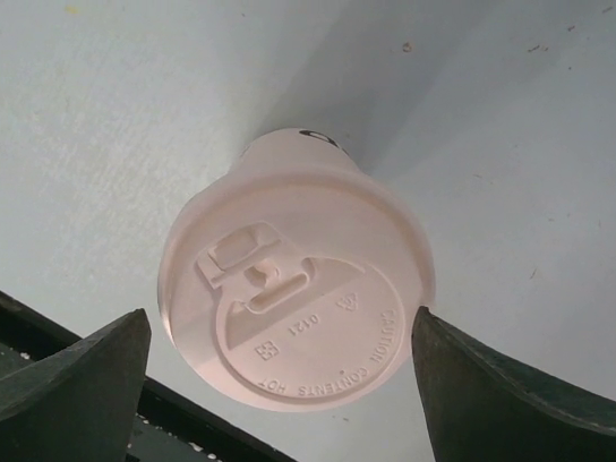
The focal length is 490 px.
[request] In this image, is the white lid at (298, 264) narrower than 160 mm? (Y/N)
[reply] Y
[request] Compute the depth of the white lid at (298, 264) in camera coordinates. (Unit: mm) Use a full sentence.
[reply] The distance between the lens and the white lid at (298, 264) is 142 mm.
